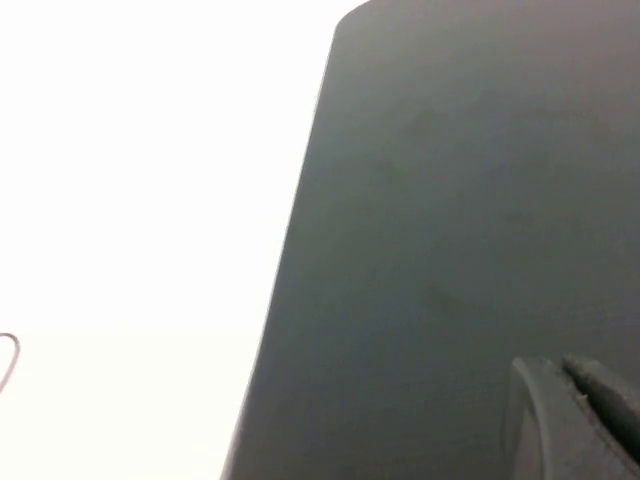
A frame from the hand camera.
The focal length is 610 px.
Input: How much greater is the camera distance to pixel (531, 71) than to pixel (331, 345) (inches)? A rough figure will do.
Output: 4 inches.
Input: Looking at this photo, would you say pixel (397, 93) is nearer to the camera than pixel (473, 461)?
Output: No.
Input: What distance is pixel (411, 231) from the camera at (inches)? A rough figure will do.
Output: 12 inches.
